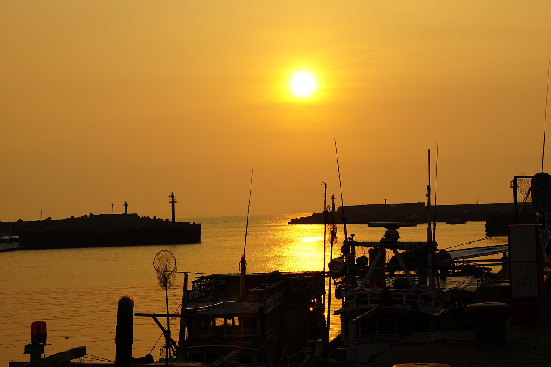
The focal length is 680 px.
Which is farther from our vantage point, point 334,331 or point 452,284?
point 334,331

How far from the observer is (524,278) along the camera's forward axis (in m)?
16.4

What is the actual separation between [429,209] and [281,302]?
8.19 m

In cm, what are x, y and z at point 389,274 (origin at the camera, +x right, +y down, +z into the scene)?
(572, 459, 3416)

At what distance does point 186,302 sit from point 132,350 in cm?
1606

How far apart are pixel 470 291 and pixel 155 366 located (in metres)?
15.2

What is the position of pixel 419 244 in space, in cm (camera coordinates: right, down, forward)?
(594, 251, 2811)

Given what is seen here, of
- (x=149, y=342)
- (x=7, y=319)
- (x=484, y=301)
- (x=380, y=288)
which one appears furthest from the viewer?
(x=7, y=319)

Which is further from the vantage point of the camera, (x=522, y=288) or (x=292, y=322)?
(x=292, y=322)

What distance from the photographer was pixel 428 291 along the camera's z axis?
2416cm

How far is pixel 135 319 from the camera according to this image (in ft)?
173

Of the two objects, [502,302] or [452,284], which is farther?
[452,284]

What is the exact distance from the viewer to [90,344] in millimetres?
44875

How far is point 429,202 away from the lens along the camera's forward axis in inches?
1125

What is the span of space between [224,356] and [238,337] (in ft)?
26.9

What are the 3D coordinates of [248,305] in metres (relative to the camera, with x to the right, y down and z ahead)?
(-1.07, 4.88, 27.14)

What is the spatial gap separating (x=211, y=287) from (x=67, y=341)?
19.8 m

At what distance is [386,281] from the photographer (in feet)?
106

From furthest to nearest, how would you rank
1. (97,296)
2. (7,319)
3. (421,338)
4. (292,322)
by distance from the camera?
(97,296), (7,319), (292,322), (421,338)

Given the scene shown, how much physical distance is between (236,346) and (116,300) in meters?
47.3

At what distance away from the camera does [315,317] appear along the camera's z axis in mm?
31938

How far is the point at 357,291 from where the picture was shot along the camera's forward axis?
80.5ft

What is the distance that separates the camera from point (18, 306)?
68562 millimetres
